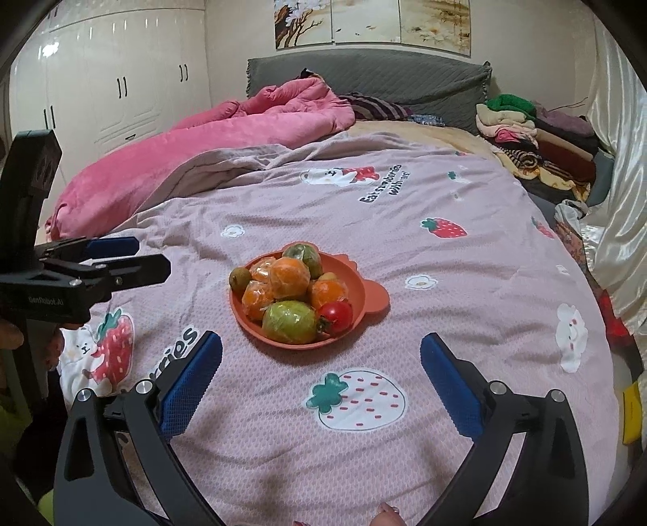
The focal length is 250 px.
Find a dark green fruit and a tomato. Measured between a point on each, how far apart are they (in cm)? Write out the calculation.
Dark green fruit: pixel (305, 254), depth ≈ 25.5 cm
Tomato: pixel (335, 316), depth ≈ 19.4 cm
Offset in the image plane ≈ 5.8 cm
Depth offset = 25.5 - 19.4 = 6.1 cm
Total distance = √(offset in the image plane² + depth offset²) = √(5.8² + 6.1²) = 8.4 cm
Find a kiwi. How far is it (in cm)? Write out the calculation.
Pixel: (240, 278)
Edges: (232, 291), (246, 268)
Size in the image = √((246 - 232)² + (291 - 268)²) = 27 px
Physical size ≈ 2.8 cm
Depth = focal length · physical size / size in the image = 250 · 2.8 / 27 = 25.9 cm
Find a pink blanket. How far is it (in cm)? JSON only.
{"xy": [227, 137], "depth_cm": 55.0}
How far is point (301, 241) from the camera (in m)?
0.335
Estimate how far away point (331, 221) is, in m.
0.362
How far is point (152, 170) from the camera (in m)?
0.425
